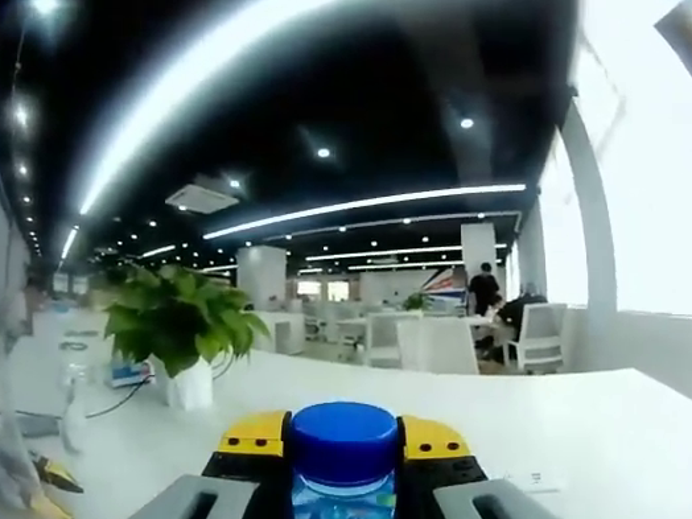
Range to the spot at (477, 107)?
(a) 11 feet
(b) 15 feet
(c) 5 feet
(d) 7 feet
d

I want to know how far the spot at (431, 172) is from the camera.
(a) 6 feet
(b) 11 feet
b

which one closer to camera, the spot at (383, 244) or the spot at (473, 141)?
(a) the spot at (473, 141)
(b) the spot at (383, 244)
a

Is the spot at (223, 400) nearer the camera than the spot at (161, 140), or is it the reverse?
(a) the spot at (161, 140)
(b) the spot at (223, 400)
b

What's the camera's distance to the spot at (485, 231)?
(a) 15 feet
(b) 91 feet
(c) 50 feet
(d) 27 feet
a

